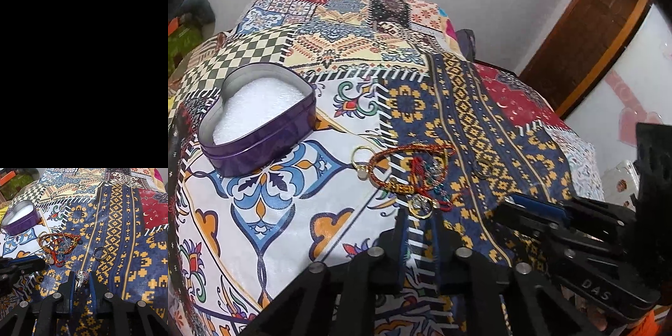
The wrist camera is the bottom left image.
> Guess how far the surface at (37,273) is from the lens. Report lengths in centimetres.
15.3 centimetres.
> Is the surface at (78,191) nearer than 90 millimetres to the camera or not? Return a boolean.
False
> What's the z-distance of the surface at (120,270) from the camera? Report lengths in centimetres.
11.4 centimetres.
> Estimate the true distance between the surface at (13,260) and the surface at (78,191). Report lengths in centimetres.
20.4 centimetres.
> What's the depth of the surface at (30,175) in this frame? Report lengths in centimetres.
126.7 centimetres.
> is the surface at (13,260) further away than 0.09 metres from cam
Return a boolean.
True
